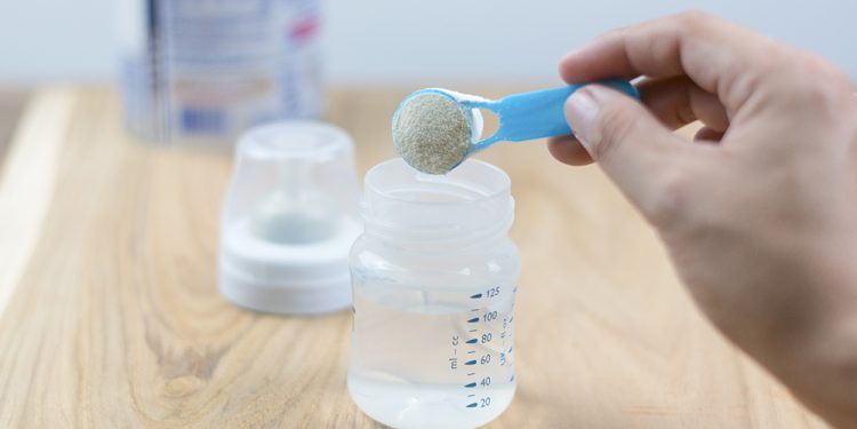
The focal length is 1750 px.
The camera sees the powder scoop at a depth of 0.62 m.
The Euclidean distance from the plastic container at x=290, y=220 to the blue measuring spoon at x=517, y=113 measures 0.16 m.
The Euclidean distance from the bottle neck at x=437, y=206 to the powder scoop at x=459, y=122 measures 0.03 m.
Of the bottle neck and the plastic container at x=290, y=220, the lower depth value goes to the bottle neck.
